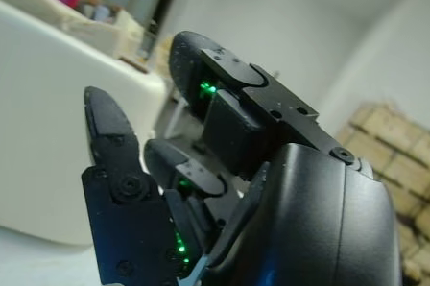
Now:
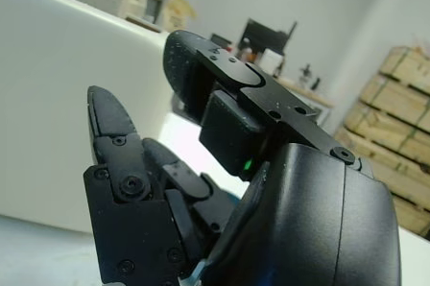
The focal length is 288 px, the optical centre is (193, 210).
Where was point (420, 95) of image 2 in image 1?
[386, 147]
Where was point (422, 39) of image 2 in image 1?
[389, 97]
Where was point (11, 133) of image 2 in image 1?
[1, 145]
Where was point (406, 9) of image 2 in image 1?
[375, 68]
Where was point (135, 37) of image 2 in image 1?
[123, 76]
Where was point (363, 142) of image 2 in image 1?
hidden
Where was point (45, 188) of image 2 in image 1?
[26, 198]
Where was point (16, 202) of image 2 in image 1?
out of view
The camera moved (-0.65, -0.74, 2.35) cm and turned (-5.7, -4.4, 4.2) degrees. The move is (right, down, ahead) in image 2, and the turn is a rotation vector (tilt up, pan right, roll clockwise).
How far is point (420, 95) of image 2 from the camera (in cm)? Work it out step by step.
Same point in image 1: (386, 147)
Lens distortion: small
With the camera's turn undone = (386, 147) rotated by (5.7, 4.4, -4.2) degrees = (420, 95)
Parallax in x = 420 − 420 = 0 px, too small to triangulate
Estimated depth ≈ 261.9 cm
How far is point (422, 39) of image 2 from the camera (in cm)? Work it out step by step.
Same point in image 1: (389, 97)
Lens distortion: too large to triangulate
Estimated depth ≈ 266.4 cm
